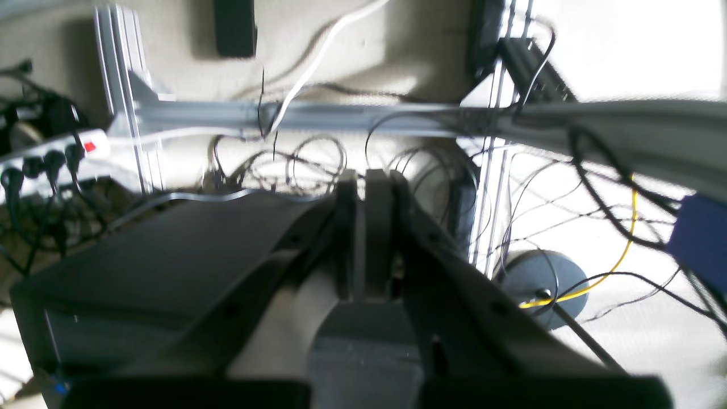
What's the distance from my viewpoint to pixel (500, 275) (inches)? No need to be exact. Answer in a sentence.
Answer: The camera is 31 inches from pixel (500, 275).
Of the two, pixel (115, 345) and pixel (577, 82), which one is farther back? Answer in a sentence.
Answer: Pixel (577, 82) sits farther back.
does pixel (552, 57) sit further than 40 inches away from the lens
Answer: No
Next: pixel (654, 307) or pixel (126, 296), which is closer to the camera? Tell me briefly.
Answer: Pixel (126, 296), by the look of it.
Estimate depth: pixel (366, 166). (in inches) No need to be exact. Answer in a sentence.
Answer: The depth is 29 inches.
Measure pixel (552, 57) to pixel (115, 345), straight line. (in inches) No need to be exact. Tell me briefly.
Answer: approx 35 inches
